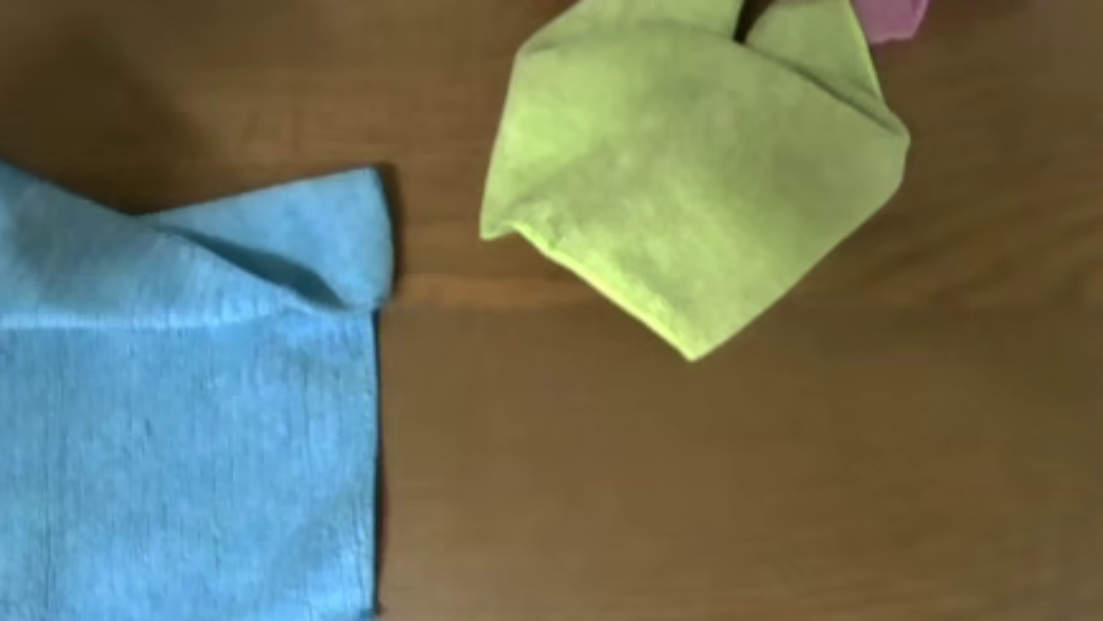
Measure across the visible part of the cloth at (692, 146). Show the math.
Physical size: about 17.2 cm
Endpoints: (569, 10), (806, 271)
Size in pixels = sqrt((806 - 569)^2 + (271 - 10)^2) = 353 px
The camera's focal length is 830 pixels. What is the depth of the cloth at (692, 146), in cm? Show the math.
Distance = focal length * physical size / size in pixels = 830 * 17.2 / 353 = 40.4 cm
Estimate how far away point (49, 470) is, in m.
0.37
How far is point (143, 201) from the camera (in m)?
0.39
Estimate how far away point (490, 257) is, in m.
0.40
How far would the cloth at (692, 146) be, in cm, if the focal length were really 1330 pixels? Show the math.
Distance = focal length * physical size / size in pixels = 1330 * 17.2 / 353 = 64.8 cm
